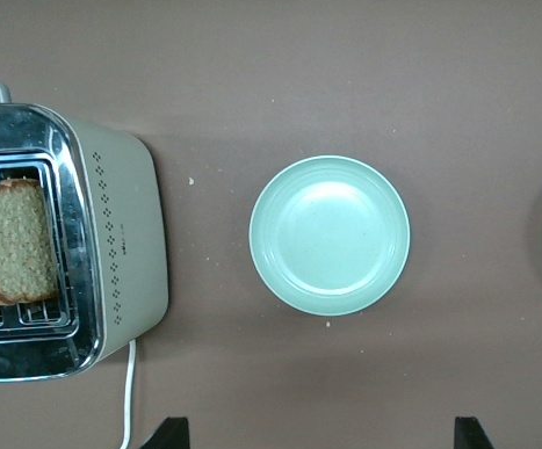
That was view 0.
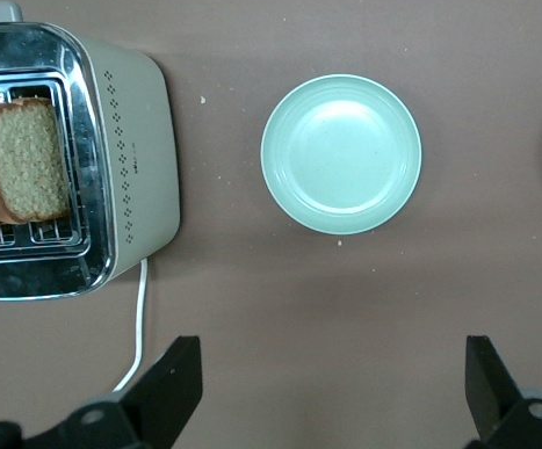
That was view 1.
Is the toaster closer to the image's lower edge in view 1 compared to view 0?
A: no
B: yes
A
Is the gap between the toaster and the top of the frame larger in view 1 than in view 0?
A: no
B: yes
A
